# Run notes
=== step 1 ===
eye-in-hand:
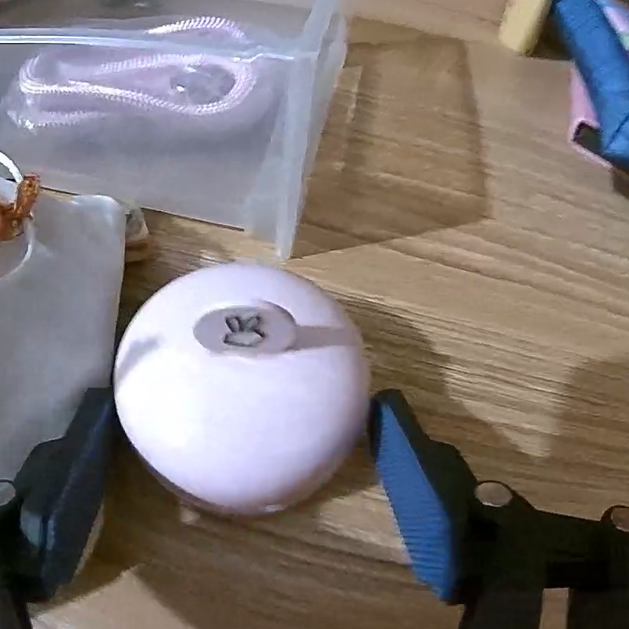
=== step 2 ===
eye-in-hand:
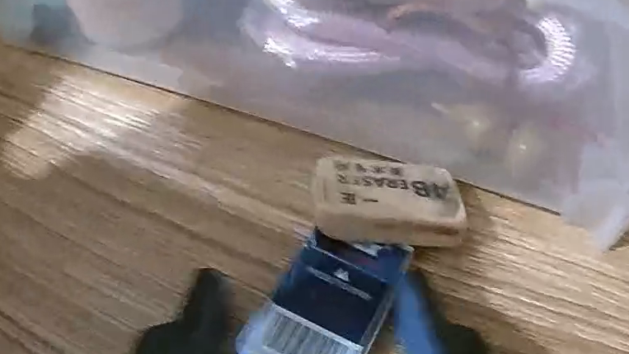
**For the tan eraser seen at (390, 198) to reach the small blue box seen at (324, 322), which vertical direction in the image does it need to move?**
down

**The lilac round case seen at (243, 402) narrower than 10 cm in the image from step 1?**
yes

